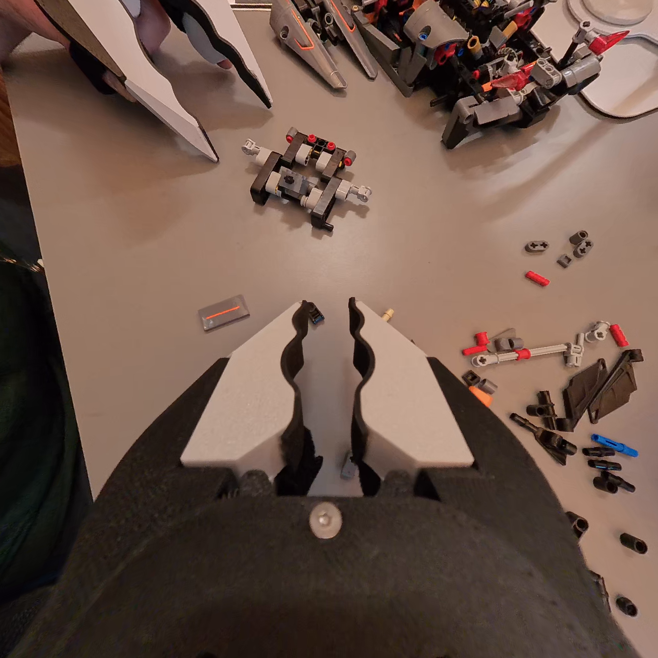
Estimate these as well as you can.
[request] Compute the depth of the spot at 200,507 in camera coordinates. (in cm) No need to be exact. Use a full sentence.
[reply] The spot at 200,507 appears at a camera distance of 5 cm.
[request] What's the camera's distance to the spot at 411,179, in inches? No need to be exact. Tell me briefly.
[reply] The spot at 411,179 sits 9 in from the camera.
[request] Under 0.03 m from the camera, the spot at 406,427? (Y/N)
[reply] N
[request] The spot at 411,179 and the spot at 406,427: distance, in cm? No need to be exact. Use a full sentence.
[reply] The segment joining the spot at 411,179 and the spot at 406,427 has a length of 22 cm.
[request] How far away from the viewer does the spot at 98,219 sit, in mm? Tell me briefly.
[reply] The spot at 98,219 sits 212 mm from the camera.
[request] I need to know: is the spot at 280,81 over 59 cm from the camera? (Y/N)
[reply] N
